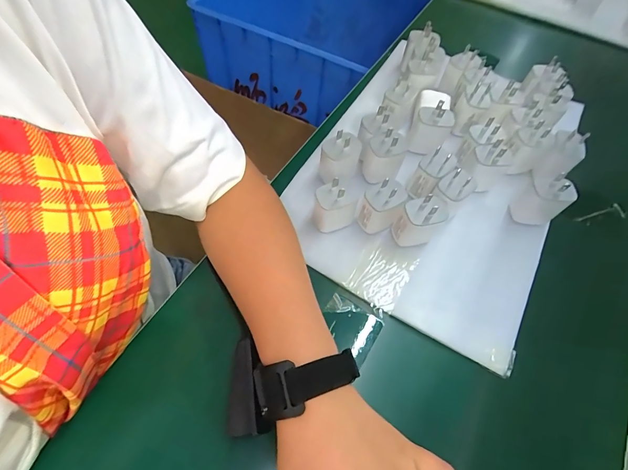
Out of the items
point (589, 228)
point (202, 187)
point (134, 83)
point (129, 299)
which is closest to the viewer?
point (134, 83)

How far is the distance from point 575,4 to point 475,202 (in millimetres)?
552

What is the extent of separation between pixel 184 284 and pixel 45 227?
0.175 metres

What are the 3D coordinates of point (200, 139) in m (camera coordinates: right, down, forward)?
(-0.086, -0.072, 0.253)

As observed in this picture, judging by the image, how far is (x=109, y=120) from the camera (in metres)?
0.209

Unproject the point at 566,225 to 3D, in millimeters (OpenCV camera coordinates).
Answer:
(328, -12, 433)

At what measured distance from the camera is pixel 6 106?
0.503 feet

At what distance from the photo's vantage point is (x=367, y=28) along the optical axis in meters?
0.965

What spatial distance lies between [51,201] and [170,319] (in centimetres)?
19.2

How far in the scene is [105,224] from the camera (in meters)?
0.201

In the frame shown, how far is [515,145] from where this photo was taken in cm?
37.7

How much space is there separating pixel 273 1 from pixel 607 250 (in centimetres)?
95.7

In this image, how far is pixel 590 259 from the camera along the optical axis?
0.446 m

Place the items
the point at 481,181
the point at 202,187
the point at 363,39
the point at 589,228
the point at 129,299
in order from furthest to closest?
1. the point at 363,39
2. the point at 589,228
3. the point at 481,181
4. the point at 202,187
5. the point at 129,299

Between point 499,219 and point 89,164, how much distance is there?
1.301 feet

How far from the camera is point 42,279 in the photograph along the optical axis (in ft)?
0.571

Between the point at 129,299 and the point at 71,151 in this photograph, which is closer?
the point at 71,151

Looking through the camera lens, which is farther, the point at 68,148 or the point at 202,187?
the point at 202,187

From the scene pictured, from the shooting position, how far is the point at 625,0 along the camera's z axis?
62.9 cm

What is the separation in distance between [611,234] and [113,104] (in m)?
0.534

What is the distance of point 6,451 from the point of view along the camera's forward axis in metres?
0.217

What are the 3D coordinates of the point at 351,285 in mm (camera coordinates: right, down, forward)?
(37, 50, 329)

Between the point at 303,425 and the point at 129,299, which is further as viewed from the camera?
the point at 129,299
